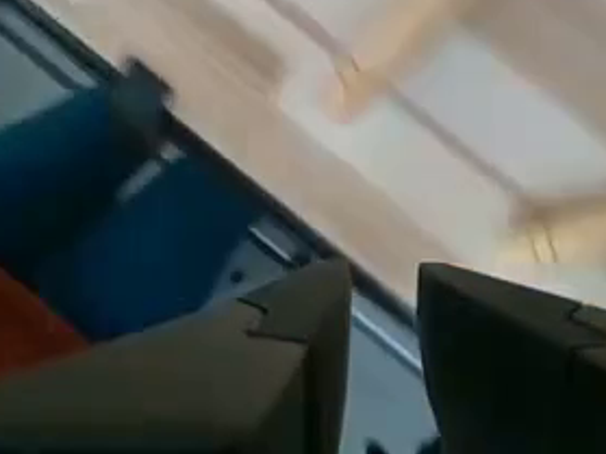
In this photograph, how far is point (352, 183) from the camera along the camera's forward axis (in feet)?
0.964

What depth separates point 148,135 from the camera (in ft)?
1.148

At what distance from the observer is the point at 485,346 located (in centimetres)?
7.9

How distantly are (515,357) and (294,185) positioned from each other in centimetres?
24.7

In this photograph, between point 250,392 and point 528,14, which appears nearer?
point 250,392

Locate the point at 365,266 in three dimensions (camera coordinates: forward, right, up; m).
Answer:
(0.329, 0.029, -0.018)

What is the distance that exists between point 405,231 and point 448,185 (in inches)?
1.56

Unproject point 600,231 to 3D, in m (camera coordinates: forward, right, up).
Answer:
(0.238, 0.102, -0.001)

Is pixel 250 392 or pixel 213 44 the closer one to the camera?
pixel 250 392

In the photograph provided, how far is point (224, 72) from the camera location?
0.946 feet

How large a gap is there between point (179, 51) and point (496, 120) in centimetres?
14.0

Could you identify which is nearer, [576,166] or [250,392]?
[250,392]

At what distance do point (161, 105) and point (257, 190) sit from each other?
0.060 metres

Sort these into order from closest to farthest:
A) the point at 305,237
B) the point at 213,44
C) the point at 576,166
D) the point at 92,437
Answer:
the point at 92,437 → the point at 576,166 → the point at 213,44 → the point at 305,237

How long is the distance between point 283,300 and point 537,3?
149 mm

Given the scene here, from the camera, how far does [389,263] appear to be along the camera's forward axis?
0.319 metres

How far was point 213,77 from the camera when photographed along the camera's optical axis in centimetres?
29.5

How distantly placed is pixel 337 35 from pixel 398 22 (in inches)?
1.04

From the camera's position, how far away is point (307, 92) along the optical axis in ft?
0.884

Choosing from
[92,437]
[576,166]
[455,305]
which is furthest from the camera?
[576,166]

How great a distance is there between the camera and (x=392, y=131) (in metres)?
0.260

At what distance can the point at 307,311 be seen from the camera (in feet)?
0.246

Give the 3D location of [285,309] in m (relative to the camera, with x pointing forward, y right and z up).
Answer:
(0.076, -0.002, -0.009)
